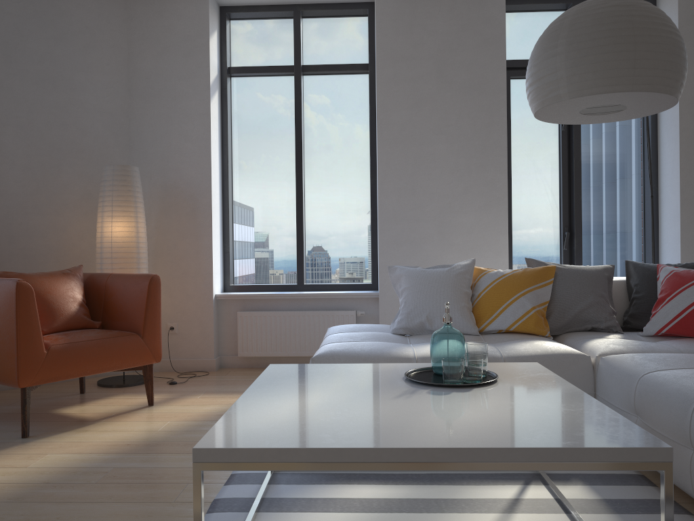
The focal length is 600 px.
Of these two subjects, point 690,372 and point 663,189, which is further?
point 663,189

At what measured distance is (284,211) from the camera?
16.9 ft

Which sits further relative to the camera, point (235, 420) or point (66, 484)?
point (66, 484)

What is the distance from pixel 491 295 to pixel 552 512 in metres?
1.59

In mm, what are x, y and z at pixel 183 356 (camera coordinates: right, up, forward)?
(-1287, -754, 4727)

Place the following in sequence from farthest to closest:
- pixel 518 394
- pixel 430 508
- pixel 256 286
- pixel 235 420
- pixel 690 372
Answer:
pixel 256 286
pixel 690 372
pixel 430 508
pixel 518 394
pixel 235 420

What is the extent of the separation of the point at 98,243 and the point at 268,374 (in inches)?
97.7

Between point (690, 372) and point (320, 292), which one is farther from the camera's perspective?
point (320, 292)

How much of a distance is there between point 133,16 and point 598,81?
3.85 m

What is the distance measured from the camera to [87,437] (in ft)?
9.85

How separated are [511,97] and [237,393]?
3.29m

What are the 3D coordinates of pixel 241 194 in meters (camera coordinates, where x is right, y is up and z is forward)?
(-0.91, 0.57, 5.17)

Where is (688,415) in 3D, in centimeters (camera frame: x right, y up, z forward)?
(113, -51, 199)

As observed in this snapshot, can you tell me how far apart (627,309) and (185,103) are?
350cm

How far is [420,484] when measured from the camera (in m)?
2.28

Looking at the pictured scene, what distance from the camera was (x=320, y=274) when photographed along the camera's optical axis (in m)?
5.15

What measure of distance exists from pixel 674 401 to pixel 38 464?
8.40ft

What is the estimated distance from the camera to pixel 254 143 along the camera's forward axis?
17.0 feet

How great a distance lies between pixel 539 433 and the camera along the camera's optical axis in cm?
146

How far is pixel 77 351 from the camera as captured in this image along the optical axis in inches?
126

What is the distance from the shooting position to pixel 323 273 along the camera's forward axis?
515cm

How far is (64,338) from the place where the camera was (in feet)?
10.6

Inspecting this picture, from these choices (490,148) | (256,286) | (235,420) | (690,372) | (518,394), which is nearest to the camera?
(235,420)
